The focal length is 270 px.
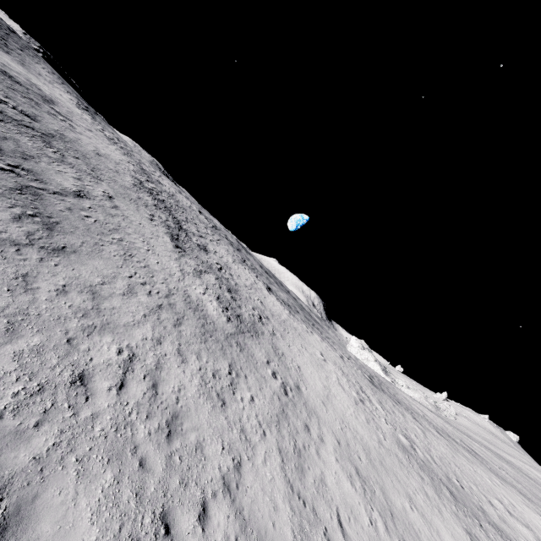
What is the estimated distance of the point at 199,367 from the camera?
37.9ft

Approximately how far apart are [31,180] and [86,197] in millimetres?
3435

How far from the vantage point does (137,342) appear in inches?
397

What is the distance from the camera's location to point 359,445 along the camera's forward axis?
15500mm

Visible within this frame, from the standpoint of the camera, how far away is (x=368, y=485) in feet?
41.8

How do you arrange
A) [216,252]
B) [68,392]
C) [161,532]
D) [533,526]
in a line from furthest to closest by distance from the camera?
[216,252] > [533,526] > [68,392] > [161,532]

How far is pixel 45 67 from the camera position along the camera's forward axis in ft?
210

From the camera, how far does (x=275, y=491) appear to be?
29.4 ft

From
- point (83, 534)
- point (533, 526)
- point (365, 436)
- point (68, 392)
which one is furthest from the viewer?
point (533, 526)

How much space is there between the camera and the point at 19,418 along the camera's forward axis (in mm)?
5820

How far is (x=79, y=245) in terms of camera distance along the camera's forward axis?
40.6ft

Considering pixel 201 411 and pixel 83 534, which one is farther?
pixel 201 411

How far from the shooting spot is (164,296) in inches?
563

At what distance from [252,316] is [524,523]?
2504cm

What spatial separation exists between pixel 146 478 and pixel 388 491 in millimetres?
12602

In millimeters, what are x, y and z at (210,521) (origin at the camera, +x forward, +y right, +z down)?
(6859, -1511, 6356)

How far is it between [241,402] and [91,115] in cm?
7795

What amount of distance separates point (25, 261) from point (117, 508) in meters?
8.26

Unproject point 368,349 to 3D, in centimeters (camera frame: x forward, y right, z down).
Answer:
(7269, 2624, 2124)

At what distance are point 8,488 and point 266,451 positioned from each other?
298 inches

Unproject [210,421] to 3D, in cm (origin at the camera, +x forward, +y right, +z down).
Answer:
(949, -212, 529)

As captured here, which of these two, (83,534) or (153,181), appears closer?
(83,534)

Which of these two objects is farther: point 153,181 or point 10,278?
point 153,181
